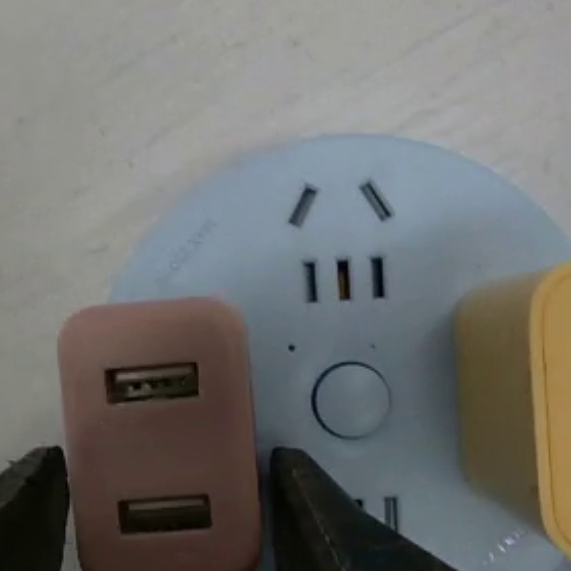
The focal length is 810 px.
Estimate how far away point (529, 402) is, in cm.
10.7
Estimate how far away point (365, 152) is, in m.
0.164
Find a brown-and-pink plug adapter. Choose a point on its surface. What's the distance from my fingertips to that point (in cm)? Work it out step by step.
Where the fingertips would meet: pixel (166, 468), depth ~ 14.9 cm
Brown-and-pink plug adapter: pixel (154, 371), depth ~ 12.5 cm
Forward = object depth - fingertip depth = 12.5 - 14.9 = -2.4 cm
Right of the fingertips ~ -0.1 cm
Down from the fingertips ~ -1.8 cm
Straight-line distance = sqrt(forward**2 + right**2 + down**2) = sqrt((-2.4)**2 + (-0.1)**2 + (-1.8)**2) = 3.0 cm
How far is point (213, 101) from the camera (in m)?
0.175
